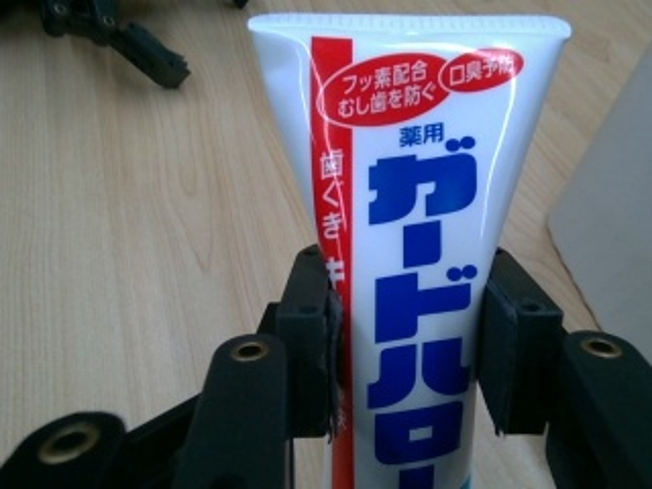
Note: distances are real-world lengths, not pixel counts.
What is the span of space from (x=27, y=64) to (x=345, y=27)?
13.11 inches

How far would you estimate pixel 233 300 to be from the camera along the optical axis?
0.215 metres

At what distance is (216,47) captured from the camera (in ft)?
1.024

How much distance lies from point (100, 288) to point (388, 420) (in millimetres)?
183

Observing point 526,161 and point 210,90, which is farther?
point 210,90

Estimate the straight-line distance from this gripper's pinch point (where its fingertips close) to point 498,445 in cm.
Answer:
11.2

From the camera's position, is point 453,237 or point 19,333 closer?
point 453,237

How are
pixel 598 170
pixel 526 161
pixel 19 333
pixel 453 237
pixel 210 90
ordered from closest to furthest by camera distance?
pixel 453 237, pixel 598 170, pixel 19 333, pixel 526 161, pixel 210 90

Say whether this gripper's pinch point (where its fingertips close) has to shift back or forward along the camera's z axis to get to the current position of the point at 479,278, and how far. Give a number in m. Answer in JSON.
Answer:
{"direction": "back", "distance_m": 0.034}

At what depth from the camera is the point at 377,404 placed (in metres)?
0.084

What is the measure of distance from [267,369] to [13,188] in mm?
259

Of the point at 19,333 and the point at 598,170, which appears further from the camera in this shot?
the point at 19,333

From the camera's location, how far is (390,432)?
0.283 feet

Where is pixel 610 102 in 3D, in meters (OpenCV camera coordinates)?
(0.183, -0.091, 0.268)

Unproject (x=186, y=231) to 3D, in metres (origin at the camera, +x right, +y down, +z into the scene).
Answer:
(-0.072, -0.007, 0.237)

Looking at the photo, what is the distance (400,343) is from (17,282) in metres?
0.220

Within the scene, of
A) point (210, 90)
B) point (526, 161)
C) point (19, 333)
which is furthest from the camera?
point (210, 90)

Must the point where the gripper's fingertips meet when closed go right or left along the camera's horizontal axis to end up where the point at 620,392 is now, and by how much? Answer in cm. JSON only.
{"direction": "right", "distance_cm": 2.0}

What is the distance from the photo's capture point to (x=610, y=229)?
6.76 inches

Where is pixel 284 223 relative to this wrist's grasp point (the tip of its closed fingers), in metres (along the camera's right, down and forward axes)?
(-0.040, -0.018, 0.125)

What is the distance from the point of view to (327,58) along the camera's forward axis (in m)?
0.065

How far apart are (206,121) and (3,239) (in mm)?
123

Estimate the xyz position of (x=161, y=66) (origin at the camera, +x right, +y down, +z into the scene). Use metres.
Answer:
(-0.096, -0.105, 0.268)

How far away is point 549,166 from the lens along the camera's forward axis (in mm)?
246

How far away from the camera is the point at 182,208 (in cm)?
24.4

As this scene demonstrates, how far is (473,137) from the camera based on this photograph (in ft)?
0.223

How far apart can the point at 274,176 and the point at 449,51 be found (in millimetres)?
195
